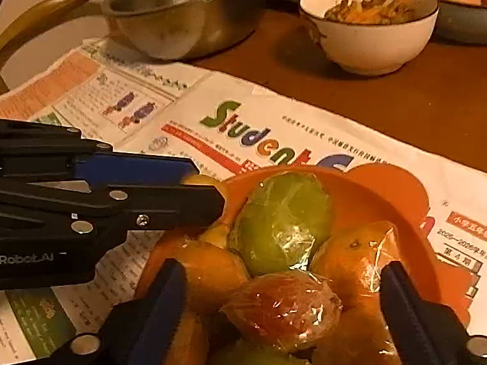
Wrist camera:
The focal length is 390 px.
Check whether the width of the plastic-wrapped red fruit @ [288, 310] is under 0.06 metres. yes
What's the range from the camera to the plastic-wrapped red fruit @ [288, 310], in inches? 4.8
